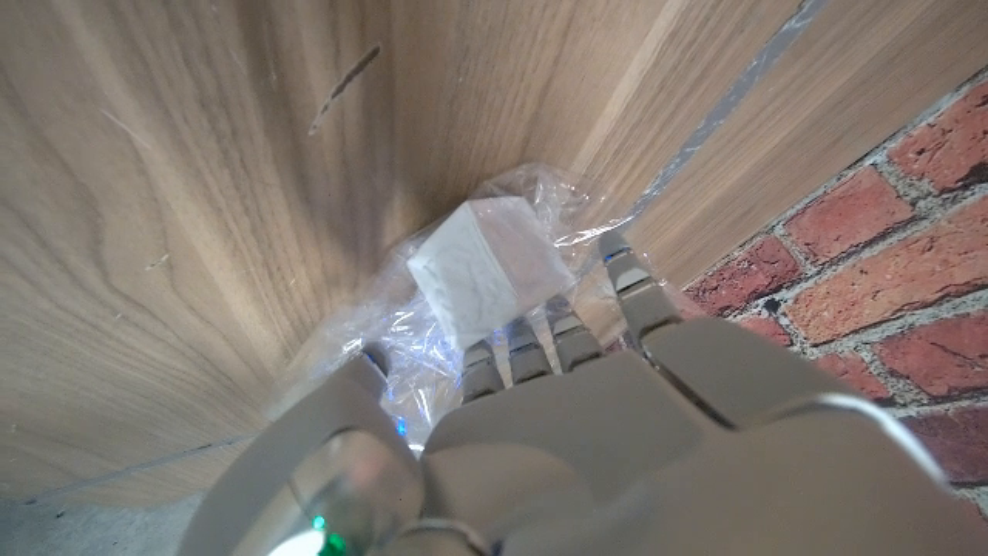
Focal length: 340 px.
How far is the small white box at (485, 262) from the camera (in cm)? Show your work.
Actual span ≈ 3.8 cm
Opposite edges: (456, 208), (515, 317)
Span in the image = √((515 − 456)² + (317 − 208)²) = 124 px
Depth = focal length × actual span / span in the image = 340 × 3.8 / 124 = 10.4 cm
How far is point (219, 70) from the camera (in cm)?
7.9
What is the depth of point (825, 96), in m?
0.159
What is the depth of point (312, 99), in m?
0.090
